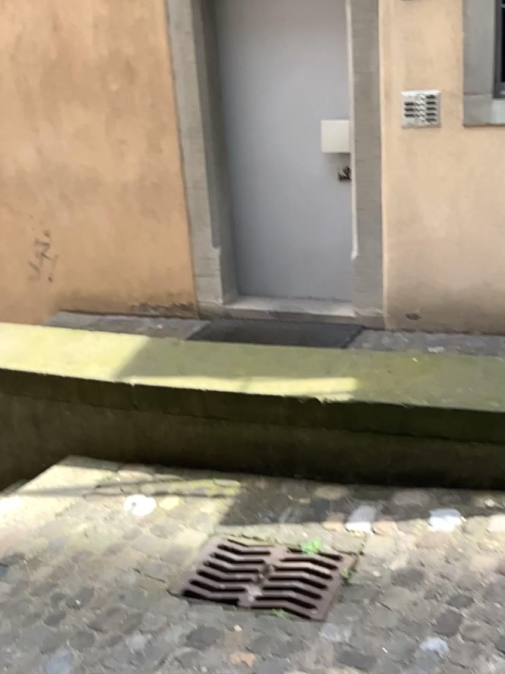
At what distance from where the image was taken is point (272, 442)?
11.7 feet

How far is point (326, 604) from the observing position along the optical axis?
285 cm

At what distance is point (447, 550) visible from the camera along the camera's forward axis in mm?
3040

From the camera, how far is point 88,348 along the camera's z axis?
13.4 ft

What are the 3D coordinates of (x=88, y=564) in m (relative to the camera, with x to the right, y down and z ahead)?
(-0.55, 0.76, 3.16)

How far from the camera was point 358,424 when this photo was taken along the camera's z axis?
11.3ft

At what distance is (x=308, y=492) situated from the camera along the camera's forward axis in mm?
3510

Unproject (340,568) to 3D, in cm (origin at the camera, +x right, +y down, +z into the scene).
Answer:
(28, 73, 303)

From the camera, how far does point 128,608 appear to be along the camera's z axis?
114 inches

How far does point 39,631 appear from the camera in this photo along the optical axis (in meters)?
2.80

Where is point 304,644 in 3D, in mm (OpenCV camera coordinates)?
(146, 864, 2666)

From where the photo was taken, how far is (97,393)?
3842 millimetres
